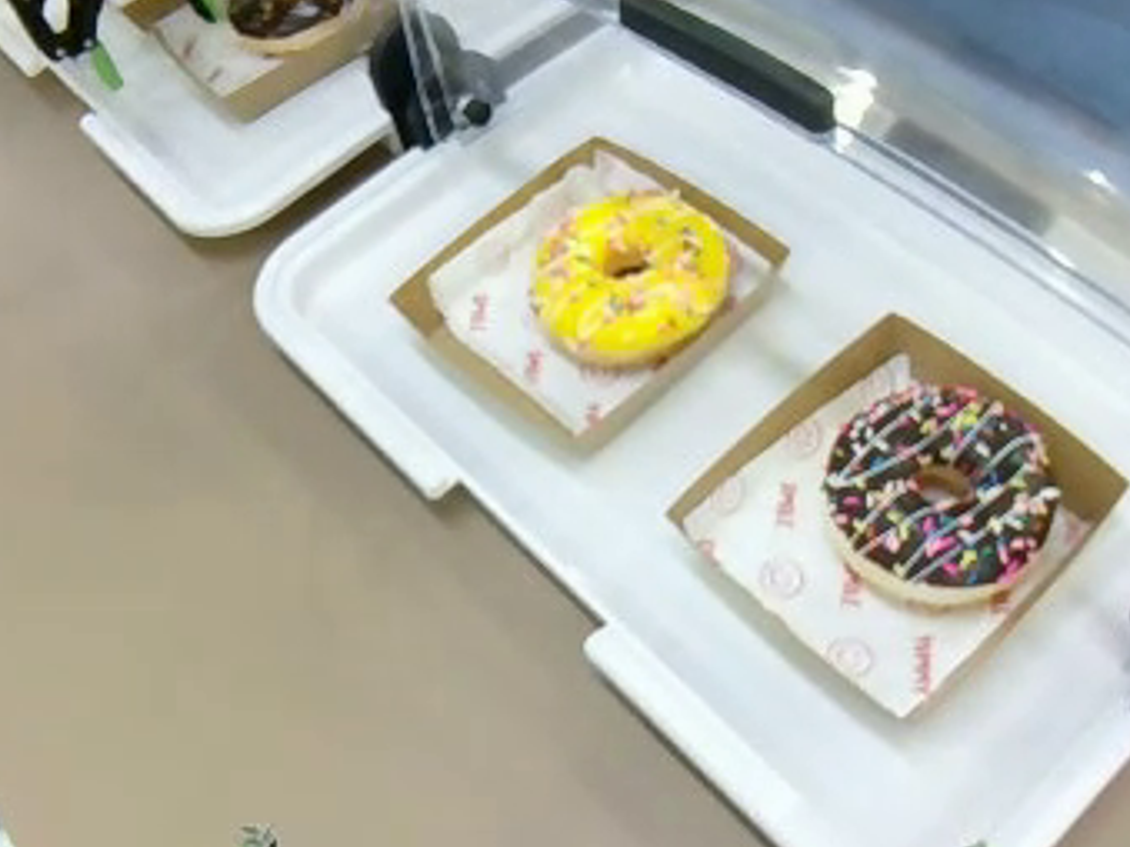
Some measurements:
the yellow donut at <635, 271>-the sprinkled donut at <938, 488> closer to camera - The sprinkled donut.
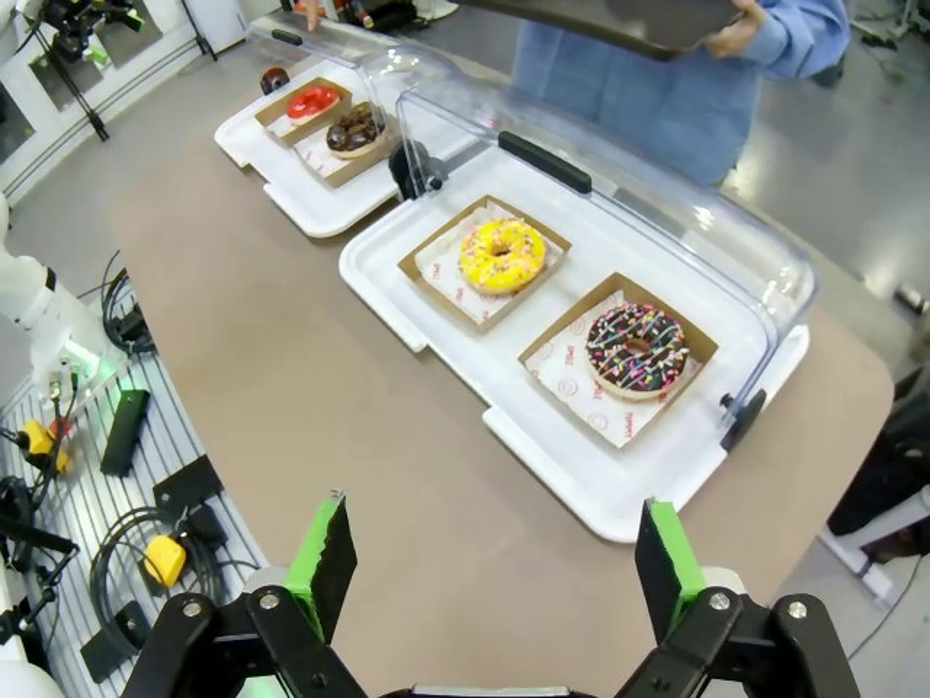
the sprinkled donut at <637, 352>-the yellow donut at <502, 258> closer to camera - The sprinkled donut.
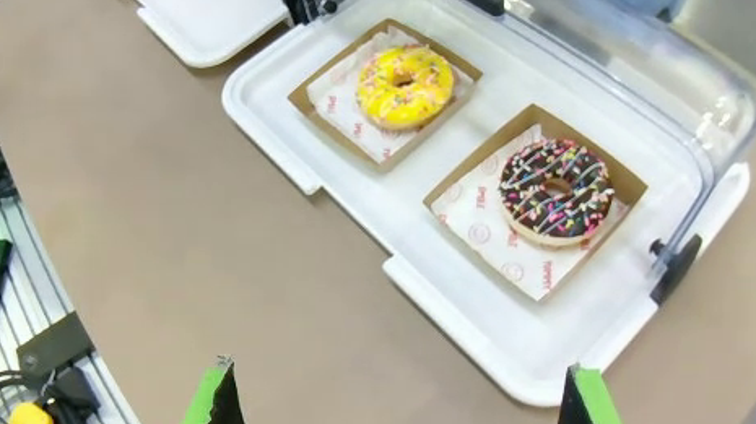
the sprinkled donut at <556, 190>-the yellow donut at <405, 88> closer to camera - The sprinkled donut.
